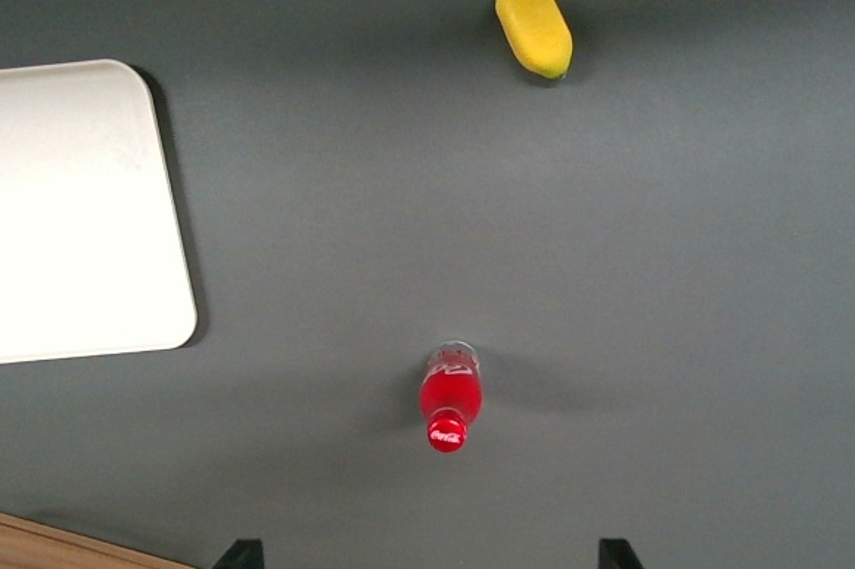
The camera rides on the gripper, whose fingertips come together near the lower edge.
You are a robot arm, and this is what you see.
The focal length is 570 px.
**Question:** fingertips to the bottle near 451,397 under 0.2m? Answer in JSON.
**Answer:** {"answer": false}

